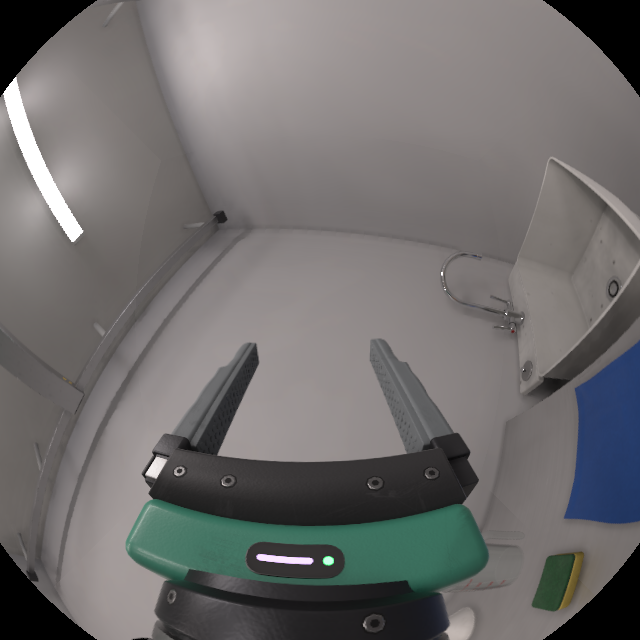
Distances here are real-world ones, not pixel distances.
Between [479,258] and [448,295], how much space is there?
0.20 m

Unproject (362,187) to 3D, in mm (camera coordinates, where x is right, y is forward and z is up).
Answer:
(197, 960, 614)

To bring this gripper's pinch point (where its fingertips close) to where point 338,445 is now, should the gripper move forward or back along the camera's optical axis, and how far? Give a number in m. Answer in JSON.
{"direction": "forward", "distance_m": 0.424}

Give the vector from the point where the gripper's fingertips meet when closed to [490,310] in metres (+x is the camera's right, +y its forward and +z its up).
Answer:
(0.614, 0.521, 0.057)

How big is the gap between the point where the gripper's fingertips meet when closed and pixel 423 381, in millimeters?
611

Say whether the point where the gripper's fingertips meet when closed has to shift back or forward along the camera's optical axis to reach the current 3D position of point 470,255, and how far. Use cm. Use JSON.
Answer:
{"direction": "forward", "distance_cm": 55.5}

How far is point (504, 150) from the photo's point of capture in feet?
1.74

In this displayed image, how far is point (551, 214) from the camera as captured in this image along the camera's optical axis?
0.50m

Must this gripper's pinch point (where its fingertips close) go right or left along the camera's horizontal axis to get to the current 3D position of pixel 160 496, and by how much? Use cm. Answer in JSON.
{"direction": "left", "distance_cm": 3.6}

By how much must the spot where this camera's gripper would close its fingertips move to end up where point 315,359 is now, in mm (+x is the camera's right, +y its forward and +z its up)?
(-10, 608, -109)

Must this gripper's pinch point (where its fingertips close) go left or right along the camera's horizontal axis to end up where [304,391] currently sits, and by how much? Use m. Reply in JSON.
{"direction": "left", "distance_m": 0.044}

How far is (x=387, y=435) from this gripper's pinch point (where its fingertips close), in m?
0.55

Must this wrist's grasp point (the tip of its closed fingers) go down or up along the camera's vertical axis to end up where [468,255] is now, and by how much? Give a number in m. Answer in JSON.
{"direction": "up", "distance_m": 0.261}

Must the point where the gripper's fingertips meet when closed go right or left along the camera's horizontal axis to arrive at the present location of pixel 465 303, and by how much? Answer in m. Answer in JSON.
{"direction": "right", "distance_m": 0.521}

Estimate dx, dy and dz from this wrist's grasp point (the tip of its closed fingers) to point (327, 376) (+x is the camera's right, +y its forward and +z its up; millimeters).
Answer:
(28, 563, -156)

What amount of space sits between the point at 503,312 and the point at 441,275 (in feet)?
0.91

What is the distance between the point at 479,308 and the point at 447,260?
21.0 centimetres

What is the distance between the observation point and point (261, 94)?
2.271ft

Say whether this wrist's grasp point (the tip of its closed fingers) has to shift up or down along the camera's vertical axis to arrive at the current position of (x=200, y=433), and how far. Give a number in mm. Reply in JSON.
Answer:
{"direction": "down", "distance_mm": 21}

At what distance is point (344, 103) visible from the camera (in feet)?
2.15
